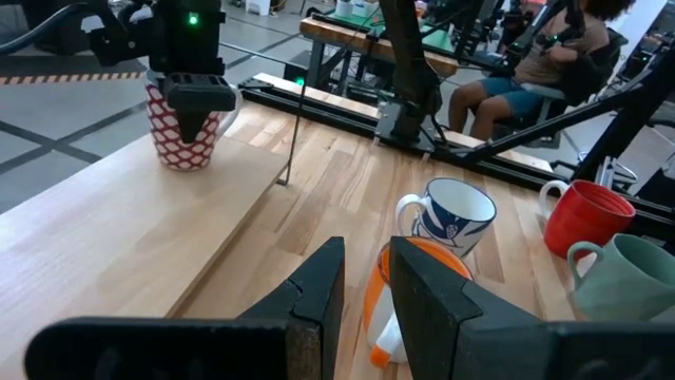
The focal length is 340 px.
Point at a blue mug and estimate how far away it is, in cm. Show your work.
Position in the image: (441, 226)
Edge pixels: (403, 197), (486, 228)
Apparent size = sqrt((486 - 403)^2 + (228 - 197)^2) = 89 px
Physical size ≈ 9.8 cm
Distance from the camera = focal length * physical size / apparent size = 340 * 9.8 / 89 = 37.4 cm
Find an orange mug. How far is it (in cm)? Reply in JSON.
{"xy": [375, 299], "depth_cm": 29.9}
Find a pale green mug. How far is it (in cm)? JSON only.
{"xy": [624, 290], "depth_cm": 39.7}
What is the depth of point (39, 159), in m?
1.629
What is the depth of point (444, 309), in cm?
6.4
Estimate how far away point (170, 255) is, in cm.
32.2
